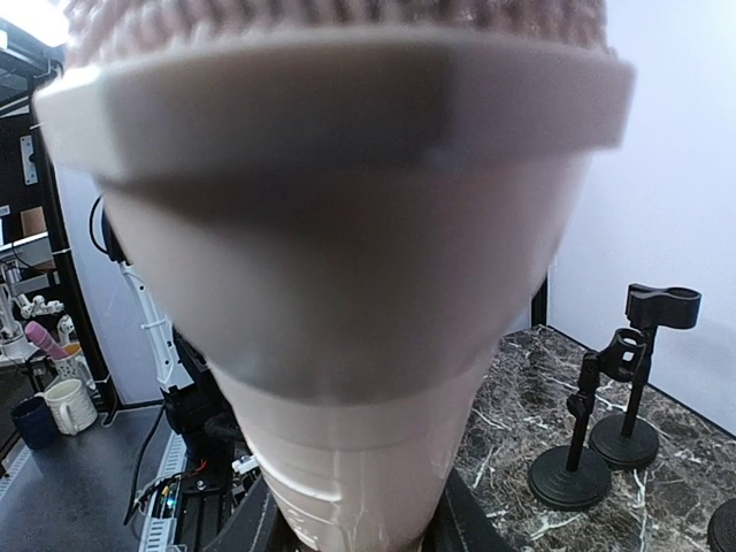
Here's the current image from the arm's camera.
Along the camera's viewing axis, point (x=138, y=377) is 29.2 inches out.
The camera is separated from point (x=260, y=508) by 2.8 inches.
Measured from the camera, point (x=159, y=421) is 26.3 inches away.
